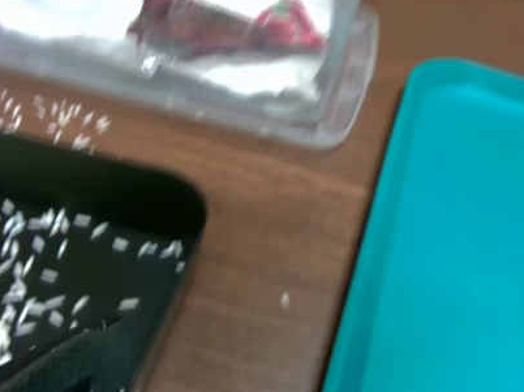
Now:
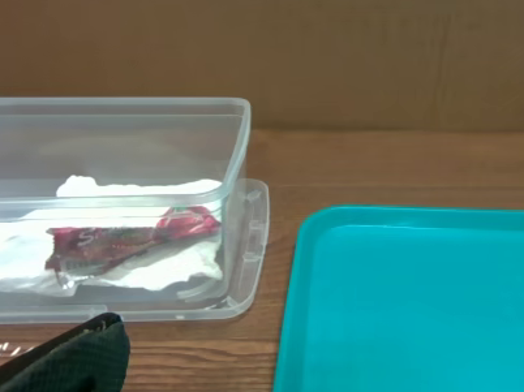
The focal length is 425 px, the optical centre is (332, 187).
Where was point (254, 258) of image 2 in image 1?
[353, 93]
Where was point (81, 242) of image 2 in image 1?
[172, 10]
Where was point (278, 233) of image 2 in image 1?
[382, 74]
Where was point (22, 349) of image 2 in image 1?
[95, 117]
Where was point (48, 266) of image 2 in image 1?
[132, 29]
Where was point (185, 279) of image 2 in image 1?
[276, 92]
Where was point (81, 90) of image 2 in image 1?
out of view
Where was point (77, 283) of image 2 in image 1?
[157, 64]
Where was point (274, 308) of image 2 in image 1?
[368, 151]
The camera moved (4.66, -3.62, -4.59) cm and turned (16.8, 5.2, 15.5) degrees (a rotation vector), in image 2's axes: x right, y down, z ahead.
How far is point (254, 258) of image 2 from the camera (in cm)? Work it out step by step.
Match in image 1: (353, 93)
Lens distortion: small
Without the rotation = (353, 93) rotated by (-16.8, -5.2, -15.5) degrees = (306, 221)
Disparity in x = 306 - 254 = 52 px
Pixels from centre = 306 - 332 = -26 px
Depth = (focal length · move right - pixels from centre · move ahead) / disparity = (425 · 4.66 - (-26) · (-4.59)) / 52 = (1980.5 - 119.34) / 52 = 1861.16 / 52 = 35.8 cm
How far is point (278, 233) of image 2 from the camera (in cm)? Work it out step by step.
Match in image 1: (382, 74)
Lens distortion: small
Without the rotation = (382, 74) rotated by (-16.8, -5.2, -15.5) degrees = (328, 196)
Disparity in x = 328 - 278 = 50 px
Pixels from centre = 328 - 332 = -4 px
Depth = (focal length · move right - pixels from centre · move ahead) / disparity = (425 · 4.66 - (-4) · (-4.59)) / 50 = (1980.5 - 18.36) / 50 = 1962.14 / 50 = 39.2 cm
